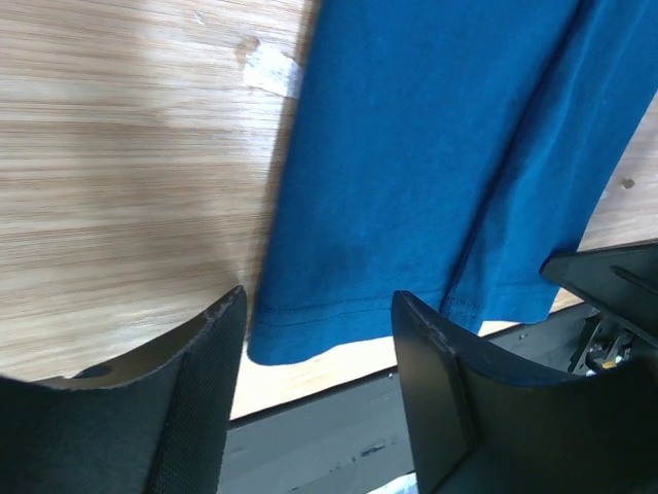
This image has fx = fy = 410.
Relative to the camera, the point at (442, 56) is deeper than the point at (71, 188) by four centimetres.
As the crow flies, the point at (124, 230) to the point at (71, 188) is two centimetres.
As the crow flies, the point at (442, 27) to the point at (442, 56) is one centimetre.
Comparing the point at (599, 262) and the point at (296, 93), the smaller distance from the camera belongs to the point at (296, 93).
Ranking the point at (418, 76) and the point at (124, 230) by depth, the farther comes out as the point at (418, 76).
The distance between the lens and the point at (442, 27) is fourteen centimetres.
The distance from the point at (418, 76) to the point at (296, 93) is five centimetres.
